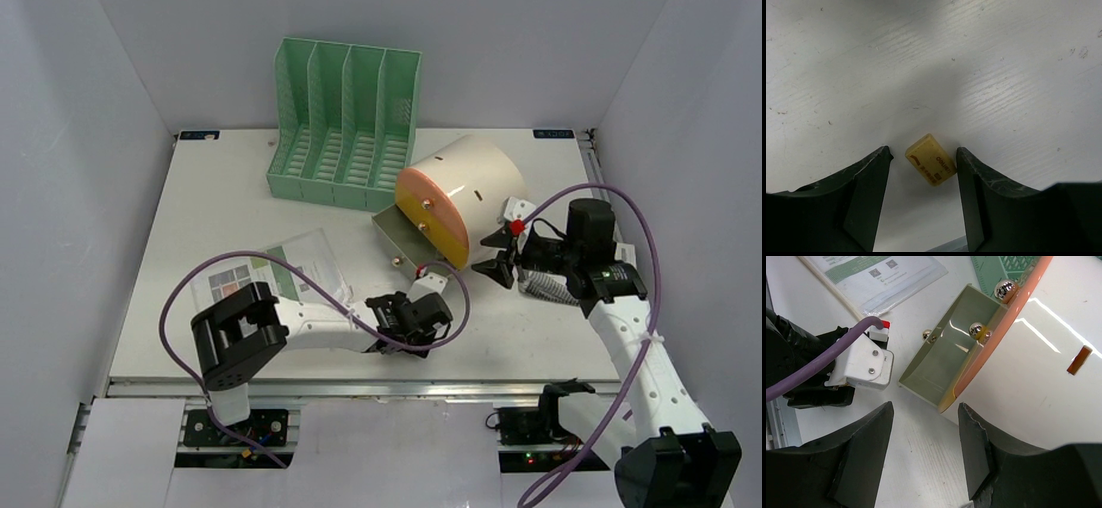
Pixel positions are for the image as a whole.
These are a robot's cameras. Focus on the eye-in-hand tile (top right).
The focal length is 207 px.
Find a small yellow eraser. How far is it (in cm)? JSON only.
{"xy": [930, 159], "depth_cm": 14.3}
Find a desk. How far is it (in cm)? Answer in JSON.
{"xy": [1002, 79], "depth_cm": 13.8}
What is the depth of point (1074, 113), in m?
0.15
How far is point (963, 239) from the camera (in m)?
0.18
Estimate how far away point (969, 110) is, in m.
0.14
